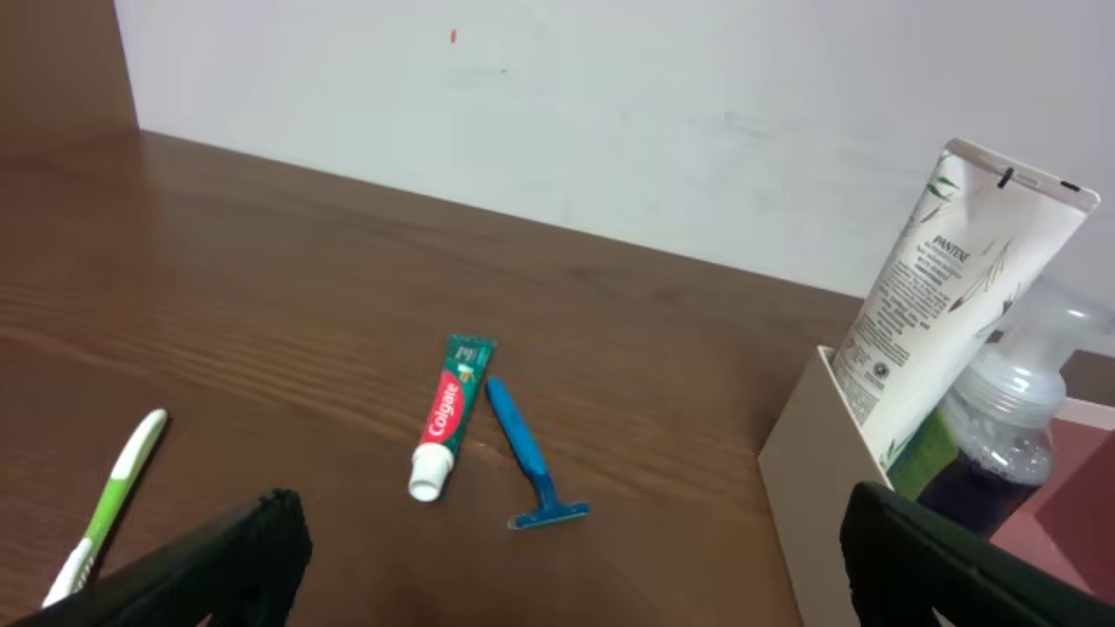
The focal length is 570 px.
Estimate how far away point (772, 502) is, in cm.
33.0
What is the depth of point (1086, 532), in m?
0.336
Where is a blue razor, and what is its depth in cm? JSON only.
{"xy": [551, 512], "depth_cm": 29.2}
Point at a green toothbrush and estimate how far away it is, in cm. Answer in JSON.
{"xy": [136, 450], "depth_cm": 27.4}
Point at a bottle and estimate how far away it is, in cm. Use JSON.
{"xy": [973, 467], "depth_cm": 25.6}
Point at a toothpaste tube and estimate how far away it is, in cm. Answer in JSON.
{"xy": [471, 349], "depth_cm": 38.8}
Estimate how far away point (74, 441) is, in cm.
28.2
